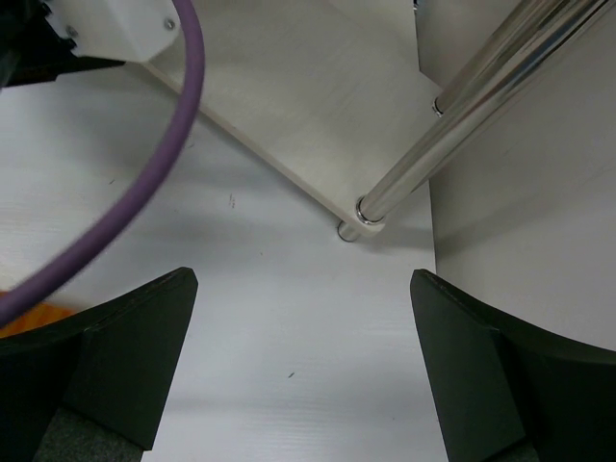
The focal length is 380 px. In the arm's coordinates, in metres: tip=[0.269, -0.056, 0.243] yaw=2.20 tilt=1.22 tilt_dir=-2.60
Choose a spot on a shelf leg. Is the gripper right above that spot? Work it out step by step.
Shelf leg: at (462, 107)
Where the gripper would land: (256, 326)
Gap right in the image ~ 0.091 m
Gap up in the image ~ 0.103 m
Image right, in the arm's axes = (cos(yaw), sin(yaw)) = (cos(2.20), sin(2.20)) = (-0.589, 0.808)
Image up, in the arm's axes = (-sin(yaw), cos(yaw)) = (-0.808, -0.589)
Move = gap right * image right + gap up * image up = 0.091 * (-0.589, 0.808) + 0.103 * (-0.808, -0.589) = (-0.137, 0.013) m
New position = tip + move = (0.269, -0.056) + (-0.137, 0.013) = (0.132, -0.043) m
Distance to move = sqrt((-0.137)**2 + 0.013**2) = 0.138 m
Lined up (within 0.02 m)? 0.138 >= 0.02, so no
